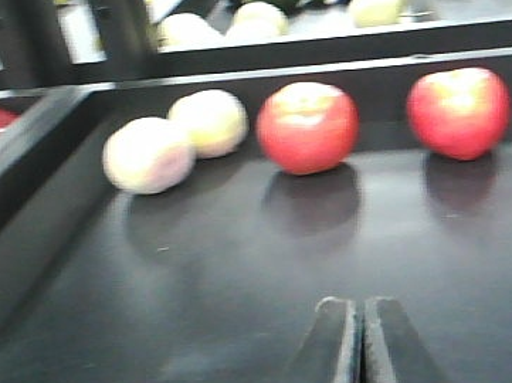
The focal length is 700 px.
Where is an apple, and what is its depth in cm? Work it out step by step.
Position in the image: (457, 109)
Opposite edges: (410, 123), (510, 106)
Size in pixels = sqrt((510 - 410)^2 + (123 - 106)^2) = 101 px
True size: about 10.3 cm
Distance = focal length * true size / size in pixels = 700 * 10.3 / 101 = 71.4 cm
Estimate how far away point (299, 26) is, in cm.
120.4
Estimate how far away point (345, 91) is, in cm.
81.1
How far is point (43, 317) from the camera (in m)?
0.562
